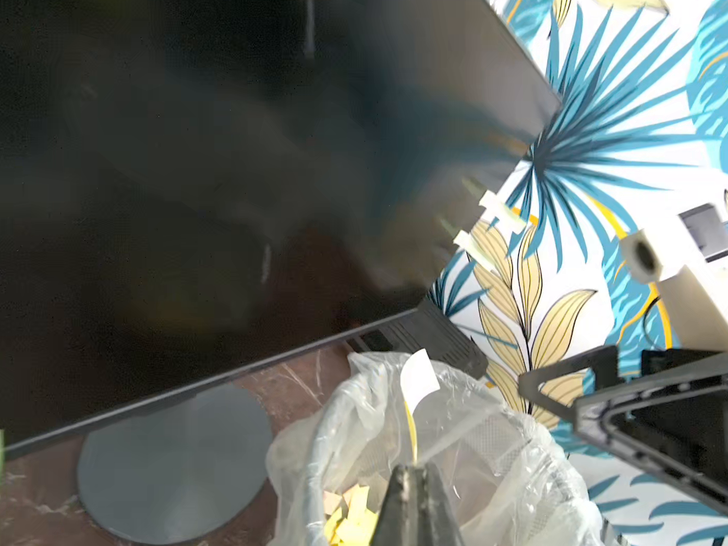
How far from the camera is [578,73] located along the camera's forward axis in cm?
61.3

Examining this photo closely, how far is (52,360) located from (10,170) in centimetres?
11.6

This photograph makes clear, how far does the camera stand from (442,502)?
75mm

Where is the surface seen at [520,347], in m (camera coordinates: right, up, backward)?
(0.347, -0.153, -0.728)

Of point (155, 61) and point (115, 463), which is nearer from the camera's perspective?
point (155, 61)

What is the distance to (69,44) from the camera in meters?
0.140

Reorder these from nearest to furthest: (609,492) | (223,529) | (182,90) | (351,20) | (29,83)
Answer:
(29,83) → (182,90) → (351,20) → (223,529) → (609,492)

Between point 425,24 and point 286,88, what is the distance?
99mm

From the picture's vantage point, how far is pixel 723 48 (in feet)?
1.535

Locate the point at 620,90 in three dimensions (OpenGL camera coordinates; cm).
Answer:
(45.8, 30.4, -56.7)

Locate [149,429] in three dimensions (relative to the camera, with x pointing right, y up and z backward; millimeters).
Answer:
(-248, -175, -454)

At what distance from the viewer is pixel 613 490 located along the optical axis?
621mm

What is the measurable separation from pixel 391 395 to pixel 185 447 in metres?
0.285

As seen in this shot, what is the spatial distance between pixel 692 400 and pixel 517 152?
34.3 centimetres

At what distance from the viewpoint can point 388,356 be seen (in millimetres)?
317

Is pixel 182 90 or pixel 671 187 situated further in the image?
pixel 671 187

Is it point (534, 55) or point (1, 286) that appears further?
point (534, 55)

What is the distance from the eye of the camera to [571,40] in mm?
617

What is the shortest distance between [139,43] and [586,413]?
0.773 ft

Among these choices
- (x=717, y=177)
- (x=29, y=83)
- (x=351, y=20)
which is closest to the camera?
(x=29, y=83)

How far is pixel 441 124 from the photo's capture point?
29.5cm

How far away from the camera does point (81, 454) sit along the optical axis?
0.414 metres

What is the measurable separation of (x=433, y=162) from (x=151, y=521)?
0.442 metres
